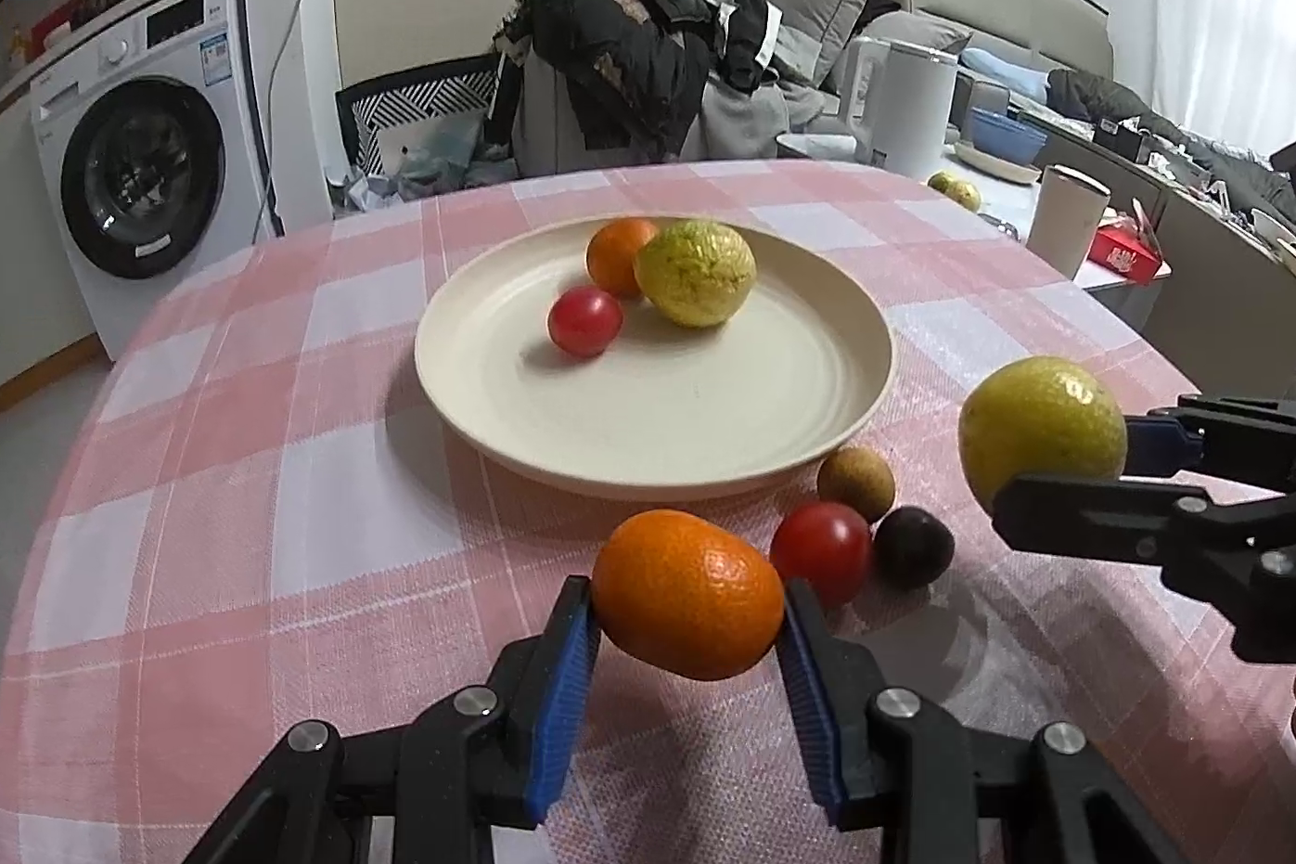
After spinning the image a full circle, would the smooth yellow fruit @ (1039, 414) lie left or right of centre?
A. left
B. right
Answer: B
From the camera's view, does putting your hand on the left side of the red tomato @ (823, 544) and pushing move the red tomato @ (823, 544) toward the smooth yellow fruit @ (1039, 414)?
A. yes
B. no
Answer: A
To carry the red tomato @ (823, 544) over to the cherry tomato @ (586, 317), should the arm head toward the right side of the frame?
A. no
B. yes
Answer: A
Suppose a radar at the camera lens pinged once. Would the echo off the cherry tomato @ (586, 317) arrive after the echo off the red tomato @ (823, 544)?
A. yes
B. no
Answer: A
